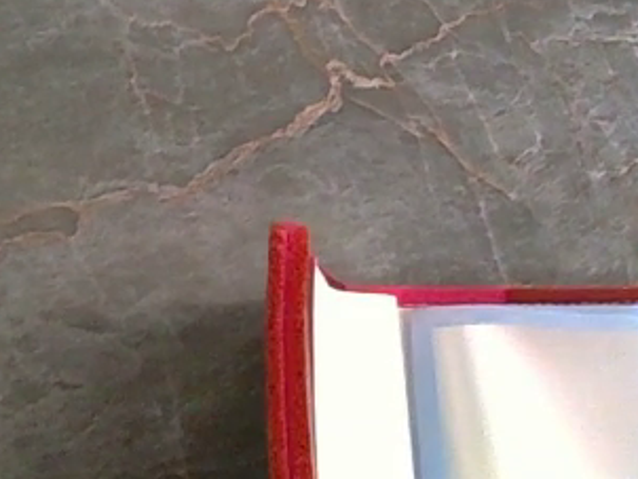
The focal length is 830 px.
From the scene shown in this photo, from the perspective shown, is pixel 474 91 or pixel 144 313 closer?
pixel 144 313

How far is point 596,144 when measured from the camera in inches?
7.17

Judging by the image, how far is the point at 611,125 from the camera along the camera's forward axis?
0.186 metres

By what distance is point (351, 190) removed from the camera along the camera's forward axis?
14.5 cm

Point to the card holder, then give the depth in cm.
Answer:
[292, 380], 7.2 cm

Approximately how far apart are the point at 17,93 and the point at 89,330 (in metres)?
0.035

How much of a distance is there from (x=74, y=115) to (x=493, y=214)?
8.2 centimetres

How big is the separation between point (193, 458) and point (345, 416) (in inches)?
0.99

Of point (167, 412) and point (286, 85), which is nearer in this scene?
point (167, 412)

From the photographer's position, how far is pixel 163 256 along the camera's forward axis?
0.408 ft

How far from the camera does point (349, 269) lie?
14.2 cm

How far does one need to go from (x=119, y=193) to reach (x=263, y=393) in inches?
1.48

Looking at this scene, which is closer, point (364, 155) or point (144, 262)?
point (144, 262)

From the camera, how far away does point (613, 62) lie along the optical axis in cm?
19.1

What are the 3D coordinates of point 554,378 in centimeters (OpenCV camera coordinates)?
(3.8, 2.2, 13.3)

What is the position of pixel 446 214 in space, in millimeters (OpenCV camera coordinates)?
(24, -5, 155)

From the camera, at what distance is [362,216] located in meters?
0.145

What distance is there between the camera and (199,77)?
0.133 metres
